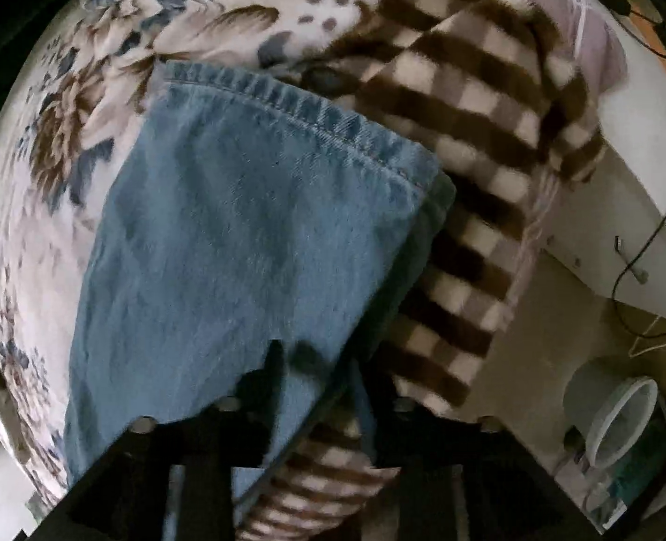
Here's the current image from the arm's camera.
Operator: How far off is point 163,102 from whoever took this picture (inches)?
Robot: 4.8
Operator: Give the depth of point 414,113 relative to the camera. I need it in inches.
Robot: 4.4
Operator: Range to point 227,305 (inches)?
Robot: 4.9
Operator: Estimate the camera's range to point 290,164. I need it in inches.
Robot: 4.5
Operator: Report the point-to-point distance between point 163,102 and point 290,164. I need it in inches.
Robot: 3.6
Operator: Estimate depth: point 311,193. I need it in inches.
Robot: 4.5
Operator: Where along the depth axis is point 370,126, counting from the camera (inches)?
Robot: 4.1
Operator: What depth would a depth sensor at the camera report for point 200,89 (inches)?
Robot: 4.5
